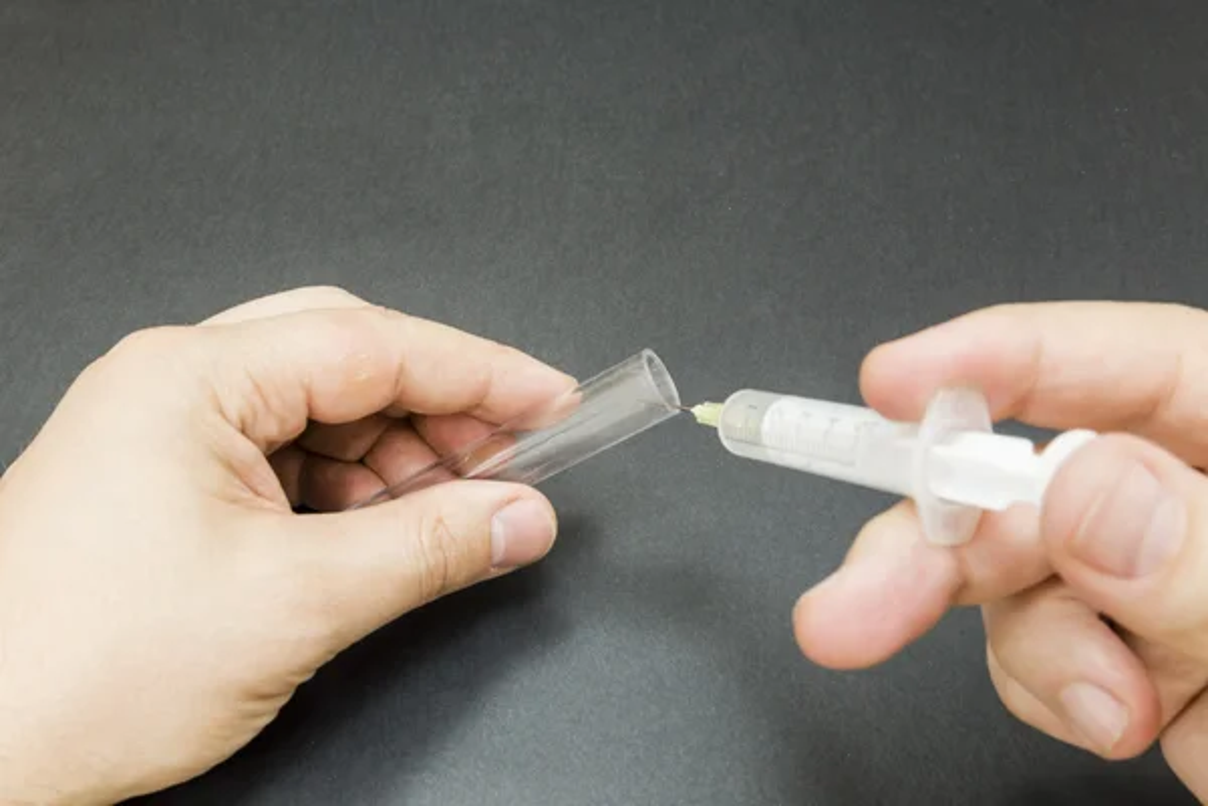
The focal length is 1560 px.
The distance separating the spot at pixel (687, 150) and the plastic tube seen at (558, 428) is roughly 122 millimeters.
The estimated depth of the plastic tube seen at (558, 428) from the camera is 376 millimeters.
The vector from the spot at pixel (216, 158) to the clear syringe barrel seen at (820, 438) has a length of 243 millimeters.
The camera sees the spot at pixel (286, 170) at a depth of 469 millimeters.
